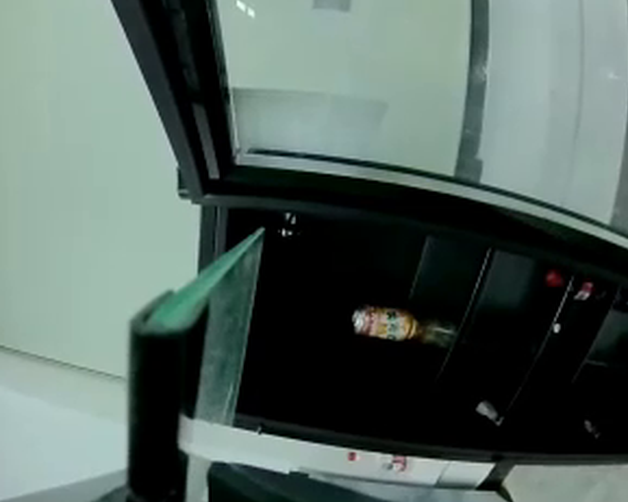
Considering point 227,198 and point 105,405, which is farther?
point 105,405

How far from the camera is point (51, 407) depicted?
79.5 cm

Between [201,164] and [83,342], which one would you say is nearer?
[201,164]

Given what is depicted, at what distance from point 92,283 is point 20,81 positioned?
0.718m

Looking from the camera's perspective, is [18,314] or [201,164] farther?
[18,314]

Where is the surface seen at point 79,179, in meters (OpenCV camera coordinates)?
(-0.678, -0.239, 0.800)

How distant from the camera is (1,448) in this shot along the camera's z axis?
84.2 centimetres

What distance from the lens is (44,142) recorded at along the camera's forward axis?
2.482ft

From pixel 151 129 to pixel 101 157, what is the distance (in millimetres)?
178

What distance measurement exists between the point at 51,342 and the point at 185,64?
1257 millimetres

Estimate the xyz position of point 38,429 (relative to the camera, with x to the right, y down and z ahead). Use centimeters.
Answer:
(-99.8, 68.4, 81.8)

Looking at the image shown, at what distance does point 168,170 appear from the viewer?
0.830 metres

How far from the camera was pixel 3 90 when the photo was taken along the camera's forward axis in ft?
2.264

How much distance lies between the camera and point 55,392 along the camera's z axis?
843 millimetres

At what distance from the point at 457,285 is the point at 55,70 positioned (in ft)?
3.866

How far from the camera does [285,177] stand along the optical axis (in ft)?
0.891

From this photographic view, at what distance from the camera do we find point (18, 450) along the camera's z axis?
2.783ft

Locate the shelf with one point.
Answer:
(192, 331)
